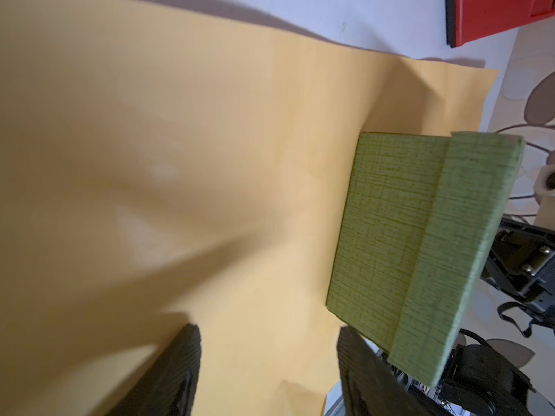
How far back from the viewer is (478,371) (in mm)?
348

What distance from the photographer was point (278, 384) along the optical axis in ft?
0.55

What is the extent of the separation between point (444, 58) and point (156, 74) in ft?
0.90

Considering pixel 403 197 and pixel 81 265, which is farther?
pixel 403 197

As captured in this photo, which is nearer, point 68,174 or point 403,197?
point 68,174

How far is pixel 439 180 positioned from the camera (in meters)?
0.12

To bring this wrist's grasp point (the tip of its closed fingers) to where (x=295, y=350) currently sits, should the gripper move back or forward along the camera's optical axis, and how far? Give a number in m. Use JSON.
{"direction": "forward", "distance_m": 0.077}

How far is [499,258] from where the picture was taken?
0.26 meters

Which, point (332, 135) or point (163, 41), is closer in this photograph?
point (163, 41)

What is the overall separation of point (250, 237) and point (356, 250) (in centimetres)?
8.7

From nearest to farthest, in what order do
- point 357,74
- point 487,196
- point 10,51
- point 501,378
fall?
point 10,51 < point 487,196 < point 357,74 < point 501,378

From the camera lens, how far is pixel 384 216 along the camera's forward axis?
0.485 ft

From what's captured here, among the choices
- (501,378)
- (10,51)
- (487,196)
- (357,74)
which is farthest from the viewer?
(501,378)

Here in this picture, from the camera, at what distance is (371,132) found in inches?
5.89

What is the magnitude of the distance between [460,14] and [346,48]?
158mm

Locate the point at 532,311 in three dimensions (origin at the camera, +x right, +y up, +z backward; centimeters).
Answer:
(29.2, -11.0, -27.3)

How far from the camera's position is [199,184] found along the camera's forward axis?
0.285 feet

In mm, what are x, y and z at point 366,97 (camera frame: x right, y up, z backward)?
(56, 66, -148)

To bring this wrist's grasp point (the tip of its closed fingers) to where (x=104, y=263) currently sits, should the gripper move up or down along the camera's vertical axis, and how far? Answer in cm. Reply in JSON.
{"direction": "up", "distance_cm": 3.4}

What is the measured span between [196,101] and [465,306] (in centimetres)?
15.7

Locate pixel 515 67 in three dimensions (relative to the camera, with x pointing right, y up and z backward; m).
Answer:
(0.525, 0.291, -0.526)

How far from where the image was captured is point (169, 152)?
0.250 feet

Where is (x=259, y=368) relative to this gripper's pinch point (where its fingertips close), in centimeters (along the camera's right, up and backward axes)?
(-0.8, -4.4, -5.1)

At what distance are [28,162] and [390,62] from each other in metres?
0.19

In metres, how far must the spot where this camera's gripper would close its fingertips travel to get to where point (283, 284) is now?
0.05

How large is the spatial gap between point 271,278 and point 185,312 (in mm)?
49

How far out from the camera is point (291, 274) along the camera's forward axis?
14.4cm
